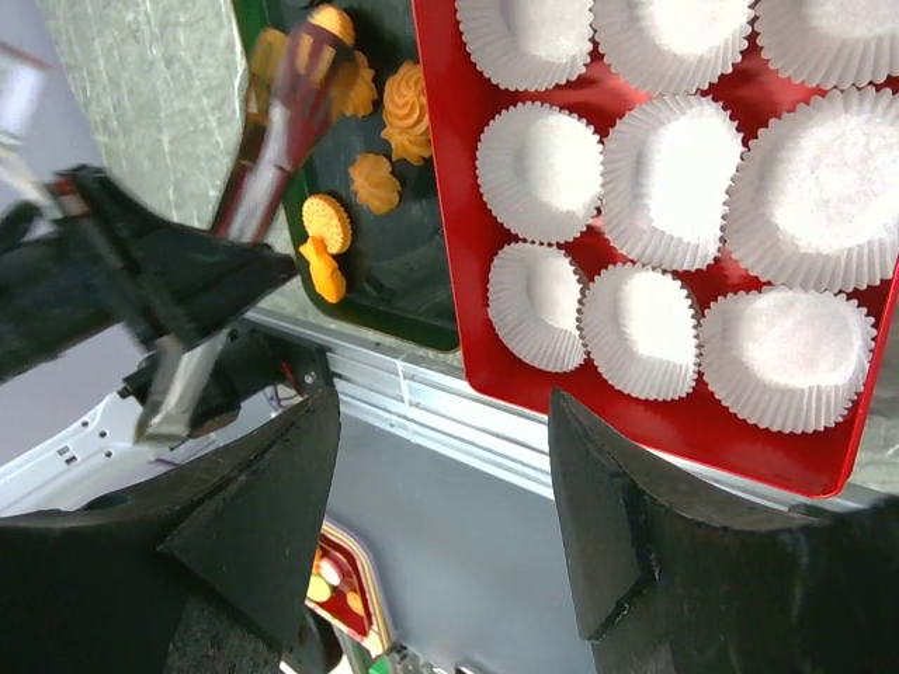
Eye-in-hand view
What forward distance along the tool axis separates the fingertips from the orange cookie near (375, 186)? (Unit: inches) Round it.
around 10 inches
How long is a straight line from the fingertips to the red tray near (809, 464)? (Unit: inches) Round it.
around 8 inches
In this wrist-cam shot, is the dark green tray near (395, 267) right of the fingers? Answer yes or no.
no
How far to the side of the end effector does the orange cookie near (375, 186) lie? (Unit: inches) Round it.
2 inches left
